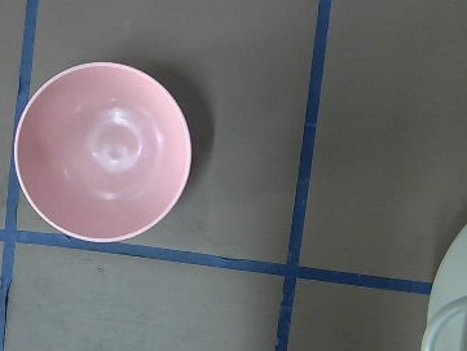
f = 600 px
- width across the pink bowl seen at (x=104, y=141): 133 millimetres.
